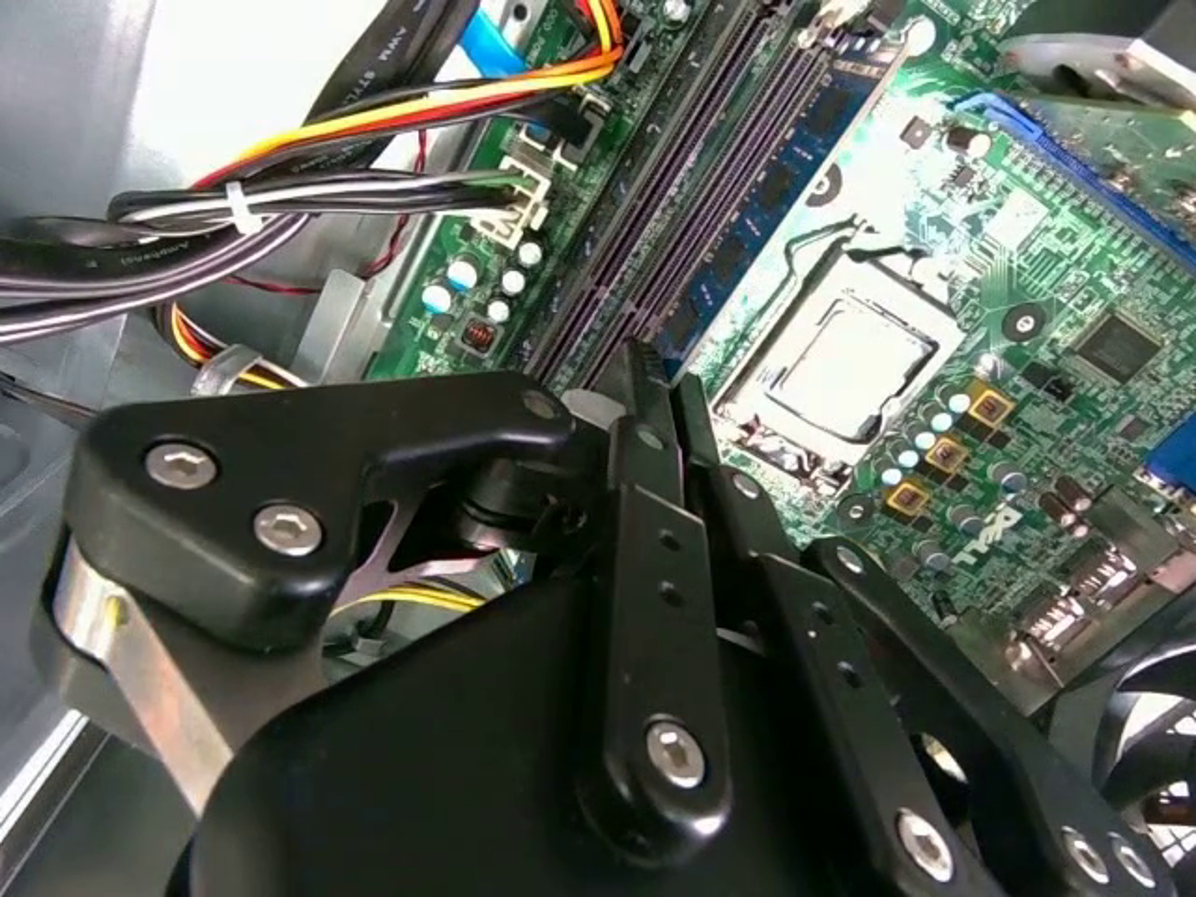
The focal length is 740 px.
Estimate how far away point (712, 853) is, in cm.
6.4
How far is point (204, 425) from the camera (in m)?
0.078
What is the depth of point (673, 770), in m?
0.062
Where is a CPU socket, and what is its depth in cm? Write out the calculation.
Pixel: (862, 341)
Edge pixels: (787, 438), (898, 276)
Apparent span = √((898 − 787)² + (438 − 276)²) = 196 px
True span ≈ 5.5 cm
Distance from the camera = focal length × true span / apparent span = 740 × 5.5 / 196 = 20.8 cm
